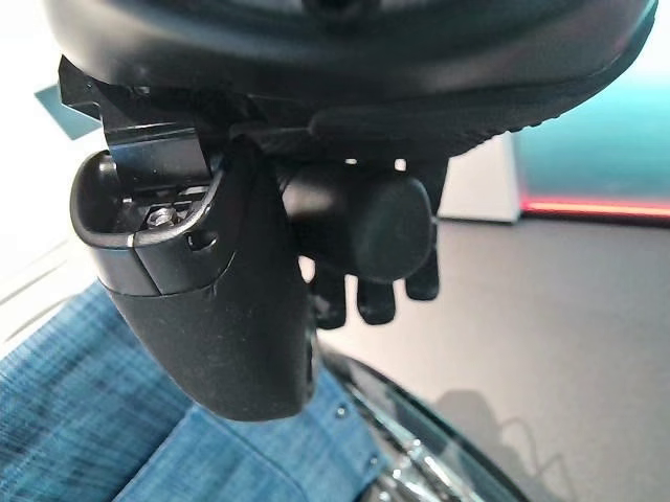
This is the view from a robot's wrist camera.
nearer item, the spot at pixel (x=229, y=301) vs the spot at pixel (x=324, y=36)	spot at pixel (x=324, y=36)
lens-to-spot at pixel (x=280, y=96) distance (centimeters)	5
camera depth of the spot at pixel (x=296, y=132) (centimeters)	7
